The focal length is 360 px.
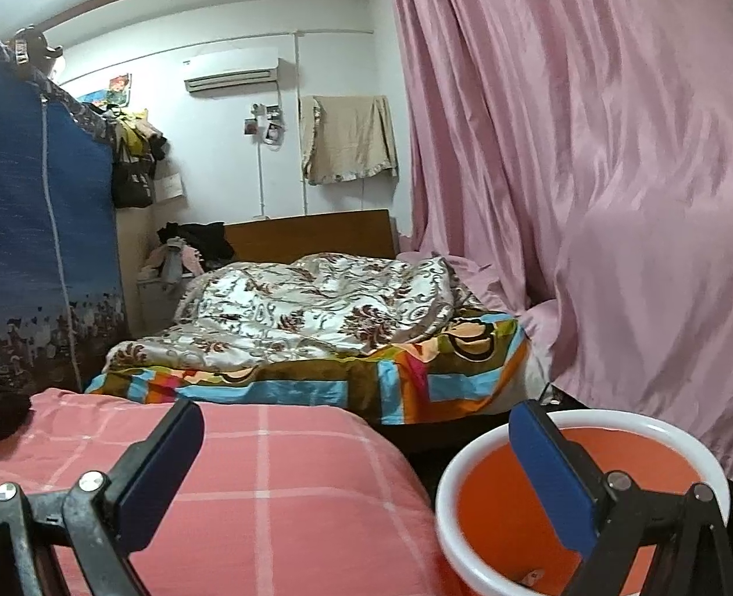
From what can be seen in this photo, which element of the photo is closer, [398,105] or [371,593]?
[371,593]

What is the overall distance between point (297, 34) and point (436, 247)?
8.186 feet

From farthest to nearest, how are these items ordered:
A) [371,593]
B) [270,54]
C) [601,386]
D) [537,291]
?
[270,54] → [537,291] → [601,386] → [371,593]

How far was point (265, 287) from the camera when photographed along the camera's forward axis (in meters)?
1.407

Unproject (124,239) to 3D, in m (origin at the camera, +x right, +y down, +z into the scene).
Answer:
(-1.581, -0.391, 1.922)

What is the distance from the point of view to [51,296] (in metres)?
0.960

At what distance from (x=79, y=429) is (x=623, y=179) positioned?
0.933m

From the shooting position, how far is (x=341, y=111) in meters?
2.626

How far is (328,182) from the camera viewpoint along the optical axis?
8.923ft

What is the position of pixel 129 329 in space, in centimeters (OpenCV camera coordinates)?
(-146.0, 19.5, 184.4)

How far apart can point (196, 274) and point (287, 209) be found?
36.68 inches

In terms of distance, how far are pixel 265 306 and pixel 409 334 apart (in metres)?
0.534

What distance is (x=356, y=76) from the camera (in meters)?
2.723

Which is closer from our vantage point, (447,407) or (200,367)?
(447,407)

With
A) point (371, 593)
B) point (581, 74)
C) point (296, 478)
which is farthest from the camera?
point (581, 74)

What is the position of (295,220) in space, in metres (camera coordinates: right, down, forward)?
(-0.553, -0.603, 2.696)

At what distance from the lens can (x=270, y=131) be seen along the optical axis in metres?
2.613

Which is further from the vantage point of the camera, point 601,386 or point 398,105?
point 398,105

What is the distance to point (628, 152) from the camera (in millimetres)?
510

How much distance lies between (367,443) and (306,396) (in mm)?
402

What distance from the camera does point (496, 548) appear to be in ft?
1.135

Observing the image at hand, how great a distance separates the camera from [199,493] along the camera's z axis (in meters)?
0.225

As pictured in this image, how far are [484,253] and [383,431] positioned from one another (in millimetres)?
1044
